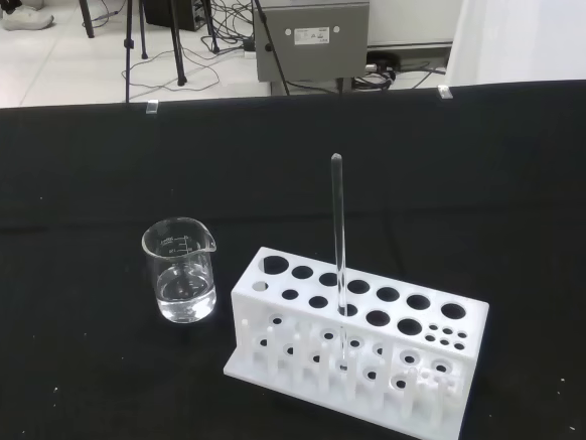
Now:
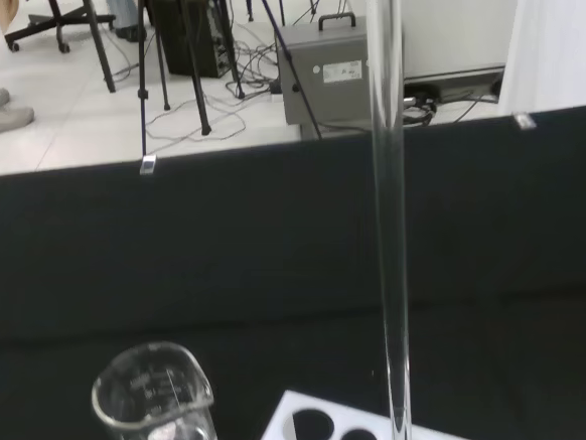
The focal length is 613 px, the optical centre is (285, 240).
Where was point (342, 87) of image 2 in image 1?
[311, 50]
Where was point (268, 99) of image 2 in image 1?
[241, 55]
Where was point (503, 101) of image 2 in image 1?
[449, 74]
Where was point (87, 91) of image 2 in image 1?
[66, 34]
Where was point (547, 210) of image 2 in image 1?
[447, 157]
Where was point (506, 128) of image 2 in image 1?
[432, 97]
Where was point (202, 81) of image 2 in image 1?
[180, 33]
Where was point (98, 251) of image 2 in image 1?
[118, 168]
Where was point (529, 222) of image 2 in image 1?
[433, 164]
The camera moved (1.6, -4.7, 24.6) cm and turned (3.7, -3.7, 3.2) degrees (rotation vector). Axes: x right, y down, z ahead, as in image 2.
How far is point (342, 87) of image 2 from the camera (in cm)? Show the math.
Match in image 1: (311, 50)
Lens distortion: small
Without the rotation = (311, 50) rotated by (-3.7, 3.7, -3.2) degrees = (341, 90)
Disparity in y = 90 − 87 = 3 px, too small to triangulate
Estimated depth ≈ 218.7 cm
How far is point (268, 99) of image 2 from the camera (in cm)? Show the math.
Match in image 1: (241, 55)
Lens distortion: small
Without the rotation = (241, 55) rotated by (-3.7, 3.7, -3.2) degrees = (272, 99)
Disparity in x = 272 − 268 = 4 px, too small to triangulate
Estimated depth ≈ 280.2 cm
